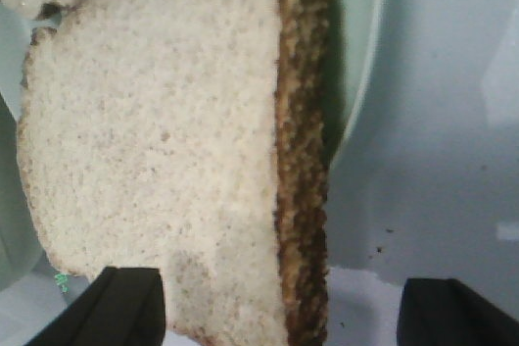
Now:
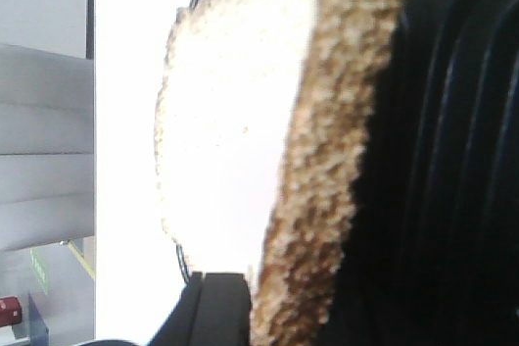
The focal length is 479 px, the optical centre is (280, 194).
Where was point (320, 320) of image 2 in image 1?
moved
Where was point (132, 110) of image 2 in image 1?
out of view
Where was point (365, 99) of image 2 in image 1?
moved
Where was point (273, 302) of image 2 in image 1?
moved
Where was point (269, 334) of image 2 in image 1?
moved
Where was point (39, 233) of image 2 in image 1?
out of view
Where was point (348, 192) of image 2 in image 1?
moved
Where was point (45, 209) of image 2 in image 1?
out of view
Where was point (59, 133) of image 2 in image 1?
out of view
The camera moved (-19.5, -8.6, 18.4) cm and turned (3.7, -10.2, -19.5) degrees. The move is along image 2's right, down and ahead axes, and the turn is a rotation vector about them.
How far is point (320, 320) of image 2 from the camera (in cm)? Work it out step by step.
Match in image 1: it moved, so can't triangulate
Depth ~ 9.1 cm
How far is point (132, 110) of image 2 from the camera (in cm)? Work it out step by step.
Match in image 1: out of view, so can't triangulate
Depth ~ 40.9 cm
